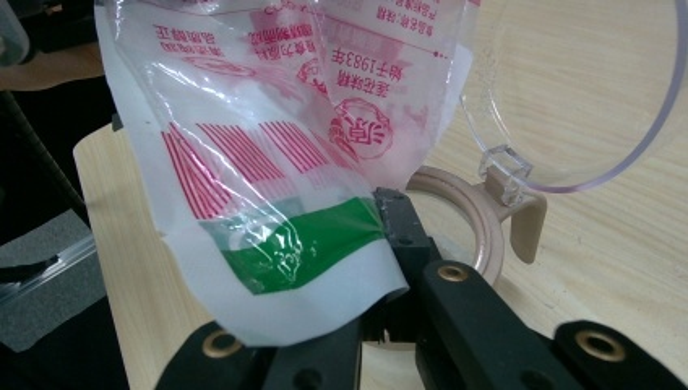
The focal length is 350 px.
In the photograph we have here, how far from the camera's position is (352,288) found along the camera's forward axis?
6.7 cm

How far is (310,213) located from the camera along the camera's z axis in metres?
0.072

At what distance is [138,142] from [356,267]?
51 mm

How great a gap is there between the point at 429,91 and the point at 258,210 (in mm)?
77

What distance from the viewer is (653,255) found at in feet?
0.668

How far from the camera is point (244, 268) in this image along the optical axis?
6.4 cm

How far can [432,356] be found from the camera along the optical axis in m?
0.072

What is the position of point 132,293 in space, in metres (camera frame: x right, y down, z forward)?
(-0.163, 0.075, 0.271)

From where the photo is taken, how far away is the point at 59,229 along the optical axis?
1.350 meters

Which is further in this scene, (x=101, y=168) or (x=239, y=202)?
(x=101, y=168)

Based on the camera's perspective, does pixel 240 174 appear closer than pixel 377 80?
Yes

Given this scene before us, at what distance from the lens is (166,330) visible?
243 mm

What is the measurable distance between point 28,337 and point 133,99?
4.659ft

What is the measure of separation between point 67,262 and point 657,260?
155.8cm

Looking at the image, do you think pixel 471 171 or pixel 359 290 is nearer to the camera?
pixel 359 290

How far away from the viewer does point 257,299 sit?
62 millimetres

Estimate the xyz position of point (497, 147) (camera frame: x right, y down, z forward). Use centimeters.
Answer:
(6.2, -2.0, 14.0)
